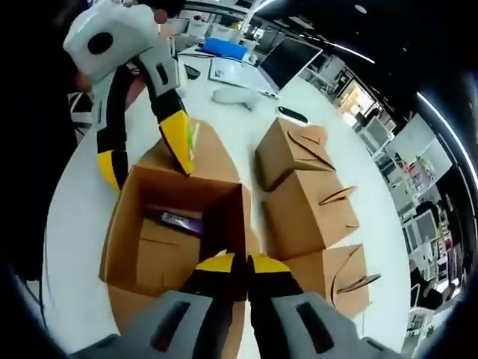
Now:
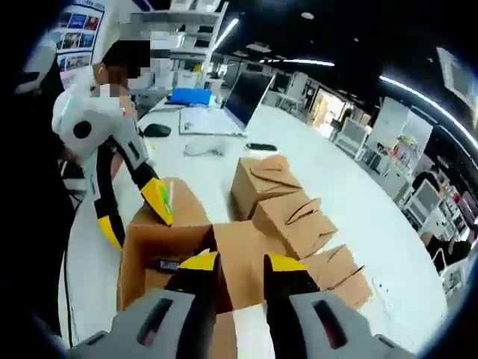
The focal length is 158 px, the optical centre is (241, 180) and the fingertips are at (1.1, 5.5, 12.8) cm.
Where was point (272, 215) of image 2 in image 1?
[306, 189]
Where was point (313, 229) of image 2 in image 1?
[339, 218]
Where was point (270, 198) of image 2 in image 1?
[306, 170]
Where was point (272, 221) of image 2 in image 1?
[305, 196]
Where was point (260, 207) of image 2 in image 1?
[295, 177]
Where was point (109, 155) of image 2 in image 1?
[128, 80]
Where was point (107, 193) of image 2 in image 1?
[116, 123]
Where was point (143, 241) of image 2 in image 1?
[148, 185]
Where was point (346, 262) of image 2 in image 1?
[360, 263]
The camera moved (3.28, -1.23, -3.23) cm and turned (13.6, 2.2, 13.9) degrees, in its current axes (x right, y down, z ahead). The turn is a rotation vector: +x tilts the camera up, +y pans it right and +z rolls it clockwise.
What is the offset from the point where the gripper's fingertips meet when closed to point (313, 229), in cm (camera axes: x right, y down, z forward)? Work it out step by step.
Same point in image 1: (339, 218)
Lens distortion: too large to triangulate
Estimated depth ≈ 18.3 cm
Right of the camera ≈ 9.3 cm
Down from the camera ≈ 6.4 cm
From the fingertips = (right, down, depth) − fingertips = (9.3, 6.4, 18.3) − (1.1, 5.5, 12.8) = (8.2, 0.9, 5.5) cm
If I closed now, would that point be between the fingertips? no
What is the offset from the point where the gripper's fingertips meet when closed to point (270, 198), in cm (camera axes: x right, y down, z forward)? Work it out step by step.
Same point in image 1: (306, 170)
Lens distortion: too large to triangulate
Estimated depth ≈ 21.8 cm
Right of the camera = (x − centre x) × depth ÷ focal length = (270 − 241) × 21.8 ÷ 158 = 4.0 cm
Down from the camera = (y − centre y) × depth ÷ focal length = (198 − 180) × 21.8 ÷ 158 = 2.5 cm
From the fingertips = (right, down, depth) − fingertips = (4.0, 2.5, 21.8) − (1.1, 5.5, 12.8) = (2.9, -3.0, 9.0) cm
If I closed now, would that point be between the fingertips? no
